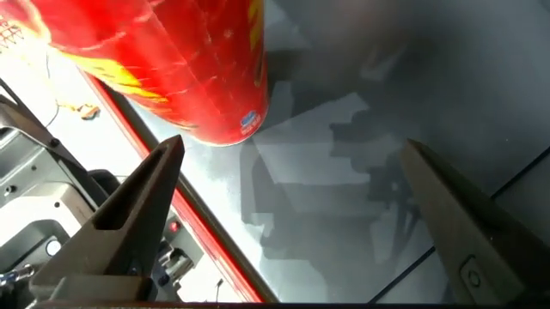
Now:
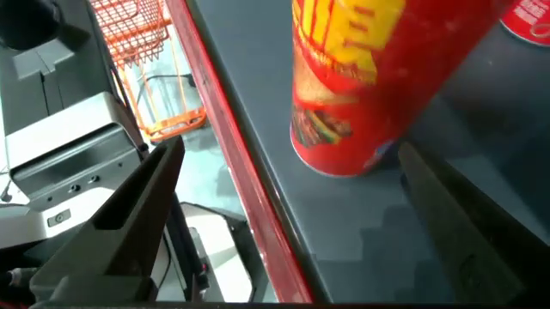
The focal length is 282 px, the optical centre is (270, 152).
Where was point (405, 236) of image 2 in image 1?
[300, 179]
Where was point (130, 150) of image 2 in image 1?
[38, 150]
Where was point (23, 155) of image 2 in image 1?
out of view
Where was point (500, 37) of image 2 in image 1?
out of view
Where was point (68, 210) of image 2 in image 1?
out of view
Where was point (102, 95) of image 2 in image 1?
out of view
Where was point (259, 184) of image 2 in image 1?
hidden
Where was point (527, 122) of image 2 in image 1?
[391, 50]
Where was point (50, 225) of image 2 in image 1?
out of view
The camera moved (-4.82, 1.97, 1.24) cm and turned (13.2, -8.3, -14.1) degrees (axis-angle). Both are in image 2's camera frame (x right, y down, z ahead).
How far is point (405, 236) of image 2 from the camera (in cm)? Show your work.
Match in image 1: (300, 179)
Lens distortion: small
Corrected for the turn = (300, 179) rotated by (-13.2, 8.3, 14.1) degrees = (328, 261)
Parallax in x = 328 - 405 = -77 px
Pixels from centre = 328 - 270 = 58 px
Depth = (focal length · move right - pixels from centre · move ahead) / parallax = (282 · (-4.82) - 58 · 1.24) / (-77) = (-1359.24 - 71.92) / (-77) = -1431.16 / (-77) = 18.6 cm
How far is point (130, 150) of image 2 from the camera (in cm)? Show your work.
Match in image 1: (38, 150)
Lens distortion: small
Corrected for the turn = (38, 150) rotated by (-13.2, 8.3, 14.1) degrees = (98, 165)
Parallax in x = 98 - 130 = -32 px
Pixels from centre = 98 - 270 = -172 px
Depth = (focal length · move right - pixels from centre · move ahead) / parallax = (282 · (-4.82) - (-172) · 1.24) / (-32) = (-1359.24 - (-213.28)) / (-32) = -1145.96 / (-32) = 35.8 cm
